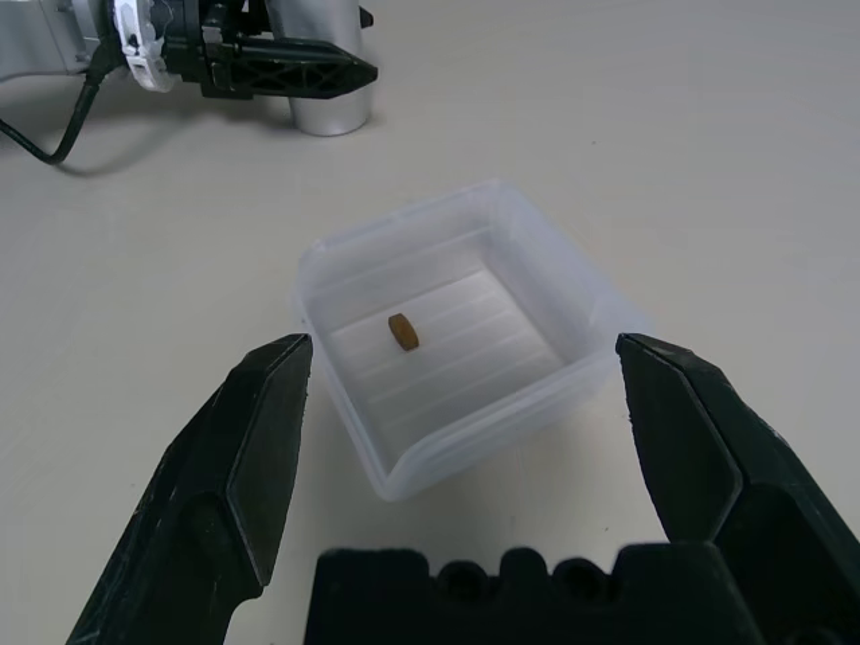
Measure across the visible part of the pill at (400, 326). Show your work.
Actual span ≈ 1.7 cm
Edges: (393, 314), (413, 349)
Span in the image = √((413 - 393)² + (349 - 314)²) = 40 px
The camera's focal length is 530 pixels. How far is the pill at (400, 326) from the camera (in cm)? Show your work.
Distance from the camera = focal length × actual span / span in the image = 530 × 1.7 / 40 = 22.5 cm
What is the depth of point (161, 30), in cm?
26.9
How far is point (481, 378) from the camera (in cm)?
20.6
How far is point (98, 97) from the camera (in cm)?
35.4
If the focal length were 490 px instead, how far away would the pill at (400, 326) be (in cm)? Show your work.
Distance from the camera = focal length × actual span / span in the image = 490 × 1.7 / 40 = 20.8 cm
